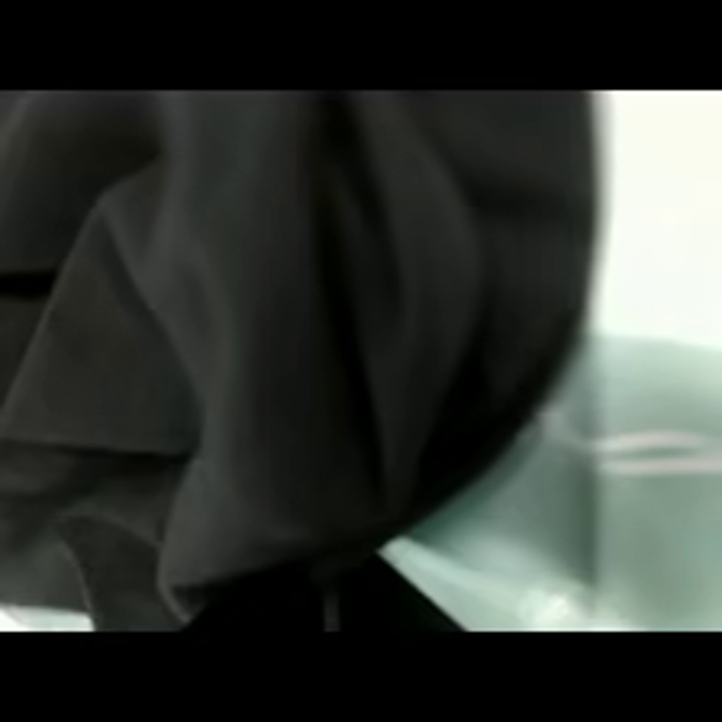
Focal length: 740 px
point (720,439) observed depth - 0.105 metres
